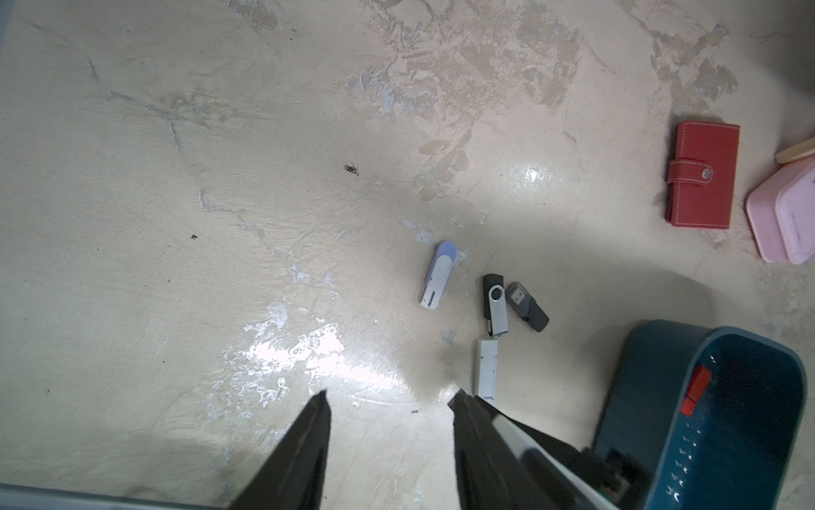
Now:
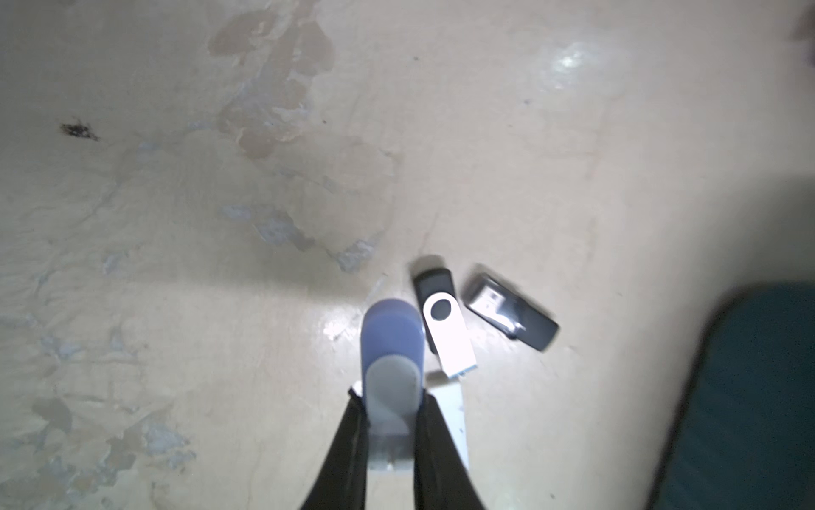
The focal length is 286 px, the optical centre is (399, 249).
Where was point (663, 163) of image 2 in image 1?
[600, 246]
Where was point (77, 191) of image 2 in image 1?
[339, 196]
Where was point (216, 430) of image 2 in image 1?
[360, 344]
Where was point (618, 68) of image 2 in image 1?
[583, 199]
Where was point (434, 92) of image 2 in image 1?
[506, 191]
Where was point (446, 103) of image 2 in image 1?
[510, 196]
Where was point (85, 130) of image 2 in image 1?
[354, 170]
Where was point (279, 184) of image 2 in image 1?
[431, 214]
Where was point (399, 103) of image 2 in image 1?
[491, 192]
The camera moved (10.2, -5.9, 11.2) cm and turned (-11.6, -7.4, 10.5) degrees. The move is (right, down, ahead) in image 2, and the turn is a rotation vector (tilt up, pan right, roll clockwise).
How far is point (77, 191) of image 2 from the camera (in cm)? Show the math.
In image 1: (339, 196)
Lens distortion: small
With the camera's turn undone = (339, 196) rotated by (11.6, 7.4, -10.5) degrees = (360, 144)
Disparity in x = 360 − 77 = 283 px
Pixels from centre = 360 − 399 = -39 px
Depth = (focal length × move right − pixels from centre × move ahead) ÷ disparity = (286 × 10.2 − (-39) × 11.2) ÷ 283 = (2917.2 − (-436.8)) ÷ 283 = 3354 ÷ 283 = 11.9 cm
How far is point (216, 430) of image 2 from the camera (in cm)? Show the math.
In image 1: (360, 344)
Lens distortion: small, but non-square pixels can throw off triangulation
Estimated depth ≈ 14.5 cm
